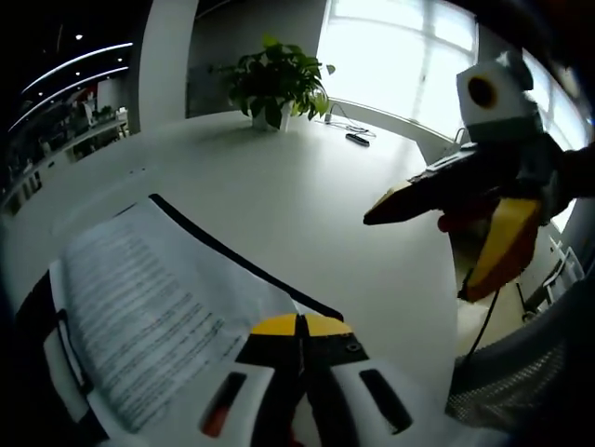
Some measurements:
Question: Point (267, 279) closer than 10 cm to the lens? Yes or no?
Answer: no

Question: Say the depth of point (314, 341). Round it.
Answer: 8 cm

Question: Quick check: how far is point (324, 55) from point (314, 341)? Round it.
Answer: 256 cm

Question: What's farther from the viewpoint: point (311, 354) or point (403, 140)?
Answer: point (403, 140)

